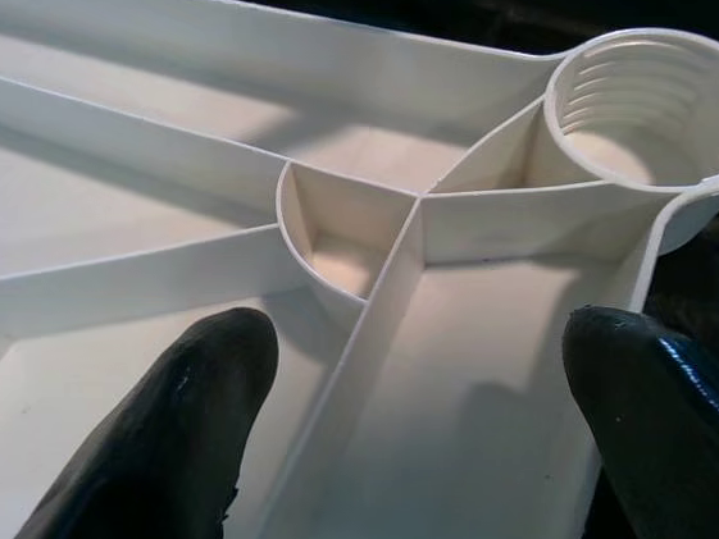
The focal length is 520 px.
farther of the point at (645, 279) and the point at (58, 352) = the point at (58, 352)
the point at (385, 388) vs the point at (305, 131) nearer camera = the point at (385, 388)
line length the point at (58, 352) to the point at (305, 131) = 106 millimeters
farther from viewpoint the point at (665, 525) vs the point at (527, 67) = the point at (527, 67)
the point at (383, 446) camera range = 122 millimeters
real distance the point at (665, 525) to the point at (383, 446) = 65 millimeters
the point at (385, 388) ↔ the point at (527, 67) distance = 98 millimeters
